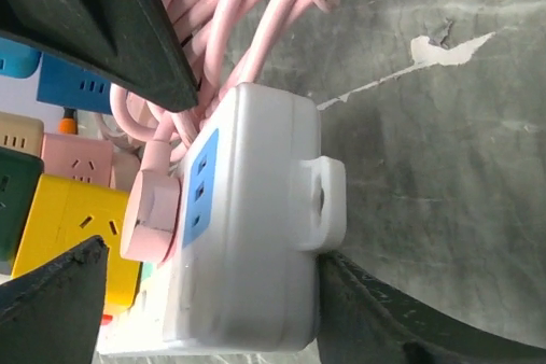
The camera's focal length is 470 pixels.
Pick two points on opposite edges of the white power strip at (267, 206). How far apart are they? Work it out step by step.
Physical size ≈ 8.0 cm
Edges: (198, 354), (315, 108)
Size in the image = √((315 - 198)² + (354 - 108)²) = 272 px
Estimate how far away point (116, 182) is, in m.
0.397
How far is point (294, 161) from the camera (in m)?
0.136
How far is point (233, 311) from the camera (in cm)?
12.0
